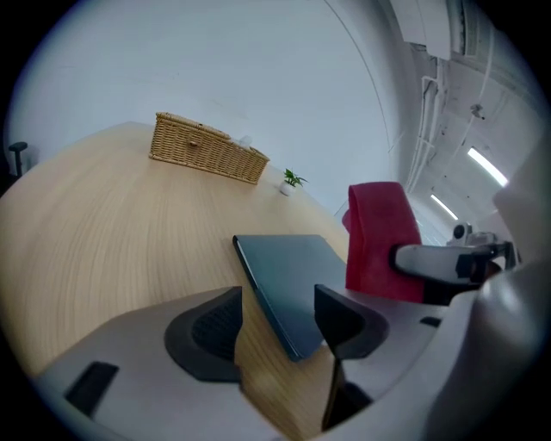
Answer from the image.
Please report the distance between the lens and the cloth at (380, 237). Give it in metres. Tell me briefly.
The camera sees the cloth at (380, 237) at a depth of 0.095 m.

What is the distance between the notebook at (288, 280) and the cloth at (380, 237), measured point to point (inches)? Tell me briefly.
Measured in 3D, the distance from the notebook at (288, 280) to the cloth at (380, 237) is 4.4 in.

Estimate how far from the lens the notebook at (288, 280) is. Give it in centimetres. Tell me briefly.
The camera is separated from the notebook at (288, 280) by 15.0 cm.

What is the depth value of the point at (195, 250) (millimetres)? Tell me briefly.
Along the camera's viewing axis, the point at (195, 250) is 126 mm out.

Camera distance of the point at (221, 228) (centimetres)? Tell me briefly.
From the lens, the point at (221, 228) is about 17.4 cm away.

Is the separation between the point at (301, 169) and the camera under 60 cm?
no

